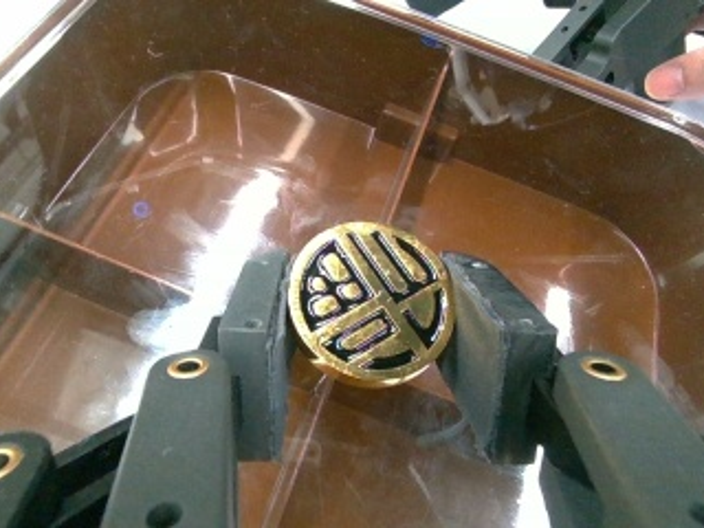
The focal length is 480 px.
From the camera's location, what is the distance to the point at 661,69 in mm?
222

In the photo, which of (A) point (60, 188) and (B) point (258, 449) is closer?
(B) point (258, 449)

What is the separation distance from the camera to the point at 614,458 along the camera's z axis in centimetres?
5.7

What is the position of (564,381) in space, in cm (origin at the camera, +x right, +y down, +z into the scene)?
(3.1, 1.7, 7.1)

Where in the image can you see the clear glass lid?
[562,207]

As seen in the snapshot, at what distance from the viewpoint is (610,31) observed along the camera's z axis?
0.19 meters

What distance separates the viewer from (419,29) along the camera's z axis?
0.18m

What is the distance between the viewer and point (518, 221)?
21.3 centimetres

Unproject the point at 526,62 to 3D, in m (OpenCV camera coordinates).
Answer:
(0.063, -0.073, 0.176)

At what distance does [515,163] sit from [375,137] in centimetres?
6.3

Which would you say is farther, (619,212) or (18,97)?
(619,212)

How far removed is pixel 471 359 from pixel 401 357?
0.01m

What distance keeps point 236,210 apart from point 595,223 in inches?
6.20

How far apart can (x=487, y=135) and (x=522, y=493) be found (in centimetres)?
13.9

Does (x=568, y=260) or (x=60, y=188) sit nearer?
(x=60, y=188)

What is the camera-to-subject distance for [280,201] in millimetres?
199

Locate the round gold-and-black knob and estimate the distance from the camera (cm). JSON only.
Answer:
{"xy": [370, 302], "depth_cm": 9.6}

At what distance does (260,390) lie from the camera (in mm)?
76

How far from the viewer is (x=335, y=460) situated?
0.525ft
